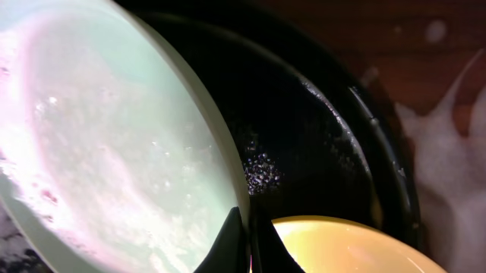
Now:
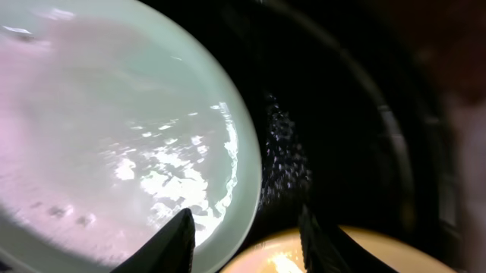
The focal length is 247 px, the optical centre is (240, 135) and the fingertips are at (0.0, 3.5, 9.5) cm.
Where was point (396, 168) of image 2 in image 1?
[357, 168]
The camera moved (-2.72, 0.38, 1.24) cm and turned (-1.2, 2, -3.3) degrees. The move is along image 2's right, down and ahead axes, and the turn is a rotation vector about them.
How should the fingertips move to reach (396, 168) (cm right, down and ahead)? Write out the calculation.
Same point in image 1: (357, 168)
Lens distortion: small
Without the rotation = (357, 168) rotated by (1.2, -2, 3.3) degrees = (344, 169)
Parallax in x = 344 - 396 = -52 px
Pixels from centre = 344 - 240 = 104 px
Depth = (focal length * move right - pixels from centre * move ahead) / parallax = (247 * (-2.72) - 104 * 1.24) / (-52) = (-671.84 - 128.96) / (-52) = -800.8 / (-52) = 15.4 cm
Right of the camera = (x - centre x) * depth / focal length = (396 - 240) * 15.4 / 247 = 9.7 cm
Down from the camera = (y - centre y) * depth / focal length = (168 - 135) * 15.4 / 247 = 2.1 cm
Offset = (right, down, depth) - fingertips = (9.7, 2.1, 15.4) - (0.0, 3.5, 9.5) = (9.7, -1.4, 5.9) cm
Would closing now pinch that exact spot? no
